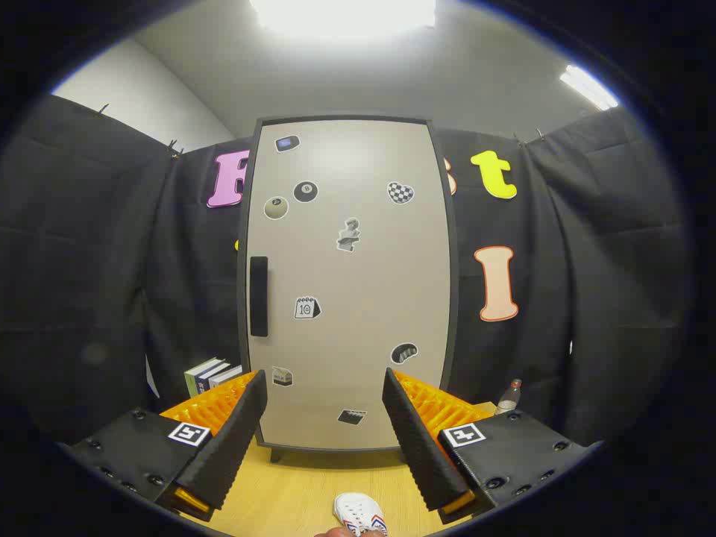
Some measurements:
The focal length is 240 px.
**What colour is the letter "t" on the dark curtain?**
Yellow

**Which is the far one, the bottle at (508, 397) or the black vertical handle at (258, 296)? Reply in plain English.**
Probably the bottle.

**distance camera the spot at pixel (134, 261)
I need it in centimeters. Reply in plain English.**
Maybe 74.3 centimeters.

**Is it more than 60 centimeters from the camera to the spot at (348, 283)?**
no

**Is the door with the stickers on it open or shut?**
Shut

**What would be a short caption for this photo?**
Gripper facing a sticker-covered cabinet

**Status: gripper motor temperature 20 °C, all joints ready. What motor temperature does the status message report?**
20 °C

